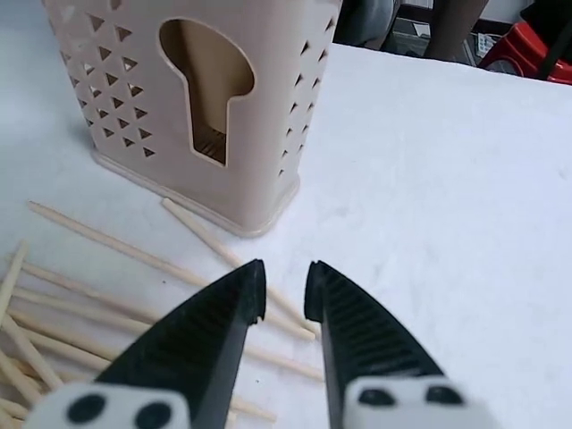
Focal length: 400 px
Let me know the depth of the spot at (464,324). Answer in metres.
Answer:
Estimated at 0.261 m.
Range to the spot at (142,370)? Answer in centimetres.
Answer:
I'd estimate 8.4 cm.
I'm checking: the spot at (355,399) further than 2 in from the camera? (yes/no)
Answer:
yes
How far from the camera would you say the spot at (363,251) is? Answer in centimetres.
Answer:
Maybe 28.5 cm.
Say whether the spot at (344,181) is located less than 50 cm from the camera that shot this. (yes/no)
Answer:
yes
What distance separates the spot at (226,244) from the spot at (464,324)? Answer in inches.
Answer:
Approximately 6.5 in.
